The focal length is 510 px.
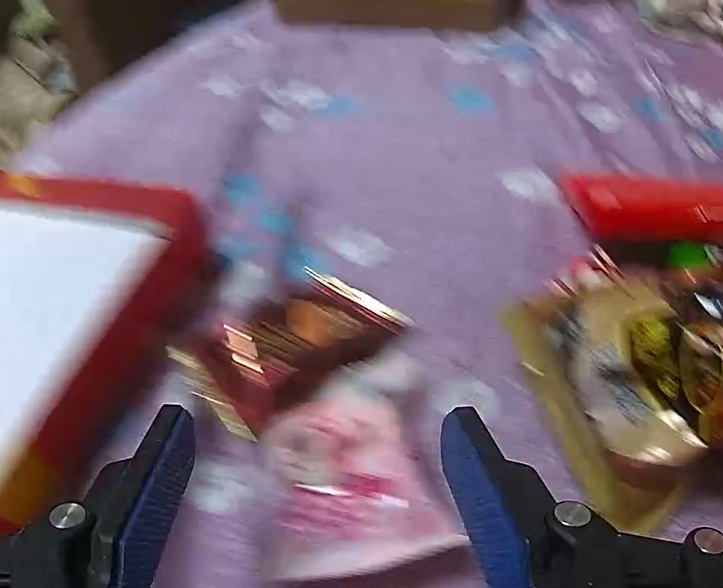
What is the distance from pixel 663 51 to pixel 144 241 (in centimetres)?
38.9

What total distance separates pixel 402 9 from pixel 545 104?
161mm

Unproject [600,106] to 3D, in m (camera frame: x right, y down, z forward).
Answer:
(0.144, -0.109, 0.265)

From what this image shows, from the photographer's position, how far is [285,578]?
128 mm

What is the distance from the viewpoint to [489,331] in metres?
0.18

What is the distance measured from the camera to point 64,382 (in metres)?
0.14

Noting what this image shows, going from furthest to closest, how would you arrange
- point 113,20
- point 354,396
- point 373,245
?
1. point 113,20
2. point 373,245
3. point 354,396

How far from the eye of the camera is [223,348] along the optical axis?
170 millimetres

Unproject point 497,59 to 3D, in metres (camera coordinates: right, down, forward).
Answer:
(0.096, -0.159, 0.316)

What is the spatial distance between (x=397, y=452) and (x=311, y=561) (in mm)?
40

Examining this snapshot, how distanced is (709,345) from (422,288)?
112 millimetres

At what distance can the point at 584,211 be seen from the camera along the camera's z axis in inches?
7.45

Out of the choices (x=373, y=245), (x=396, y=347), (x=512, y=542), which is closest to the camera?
(x=512, y=542)

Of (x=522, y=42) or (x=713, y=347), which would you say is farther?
(x=522, y=42)

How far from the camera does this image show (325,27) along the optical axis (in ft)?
1.25

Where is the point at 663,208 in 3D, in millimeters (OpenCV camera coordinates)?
(121, -33, 175)

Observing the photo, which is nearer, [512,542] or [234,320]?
[512,542]

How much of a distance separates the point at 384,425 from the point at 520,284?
0.08 metres

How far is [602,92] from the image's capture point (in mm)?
276

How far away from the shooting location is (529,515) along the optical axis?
0.08 meters

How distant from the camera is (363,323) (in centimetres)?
18.2

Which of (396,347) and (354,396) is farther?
(396,347)

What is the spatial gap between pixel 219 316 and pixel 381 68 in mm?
221
